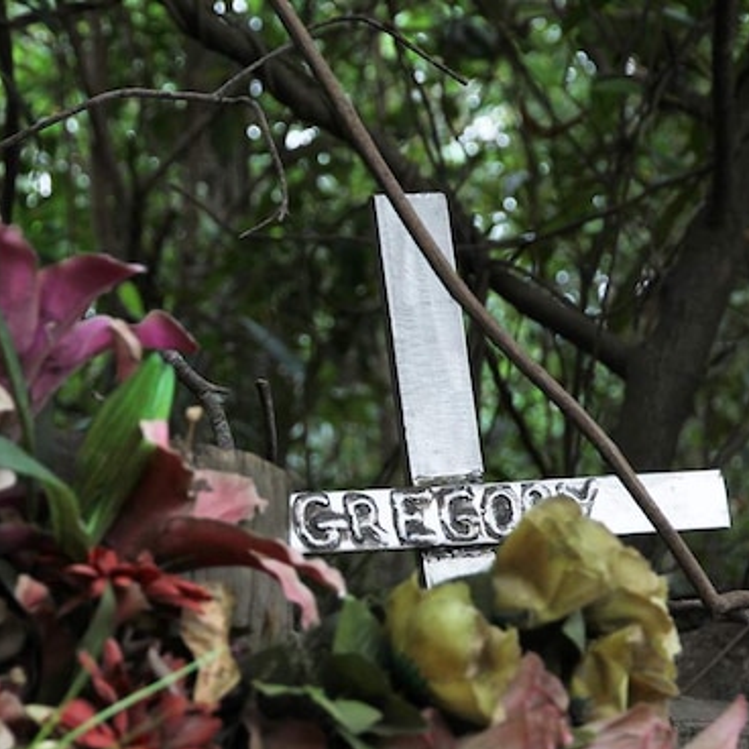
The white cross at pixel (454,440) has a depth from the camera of 1.74 meters.
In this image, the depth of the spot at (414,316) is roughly 1.78 meters.
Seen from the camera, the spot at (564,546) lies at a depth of 1.29 meters.
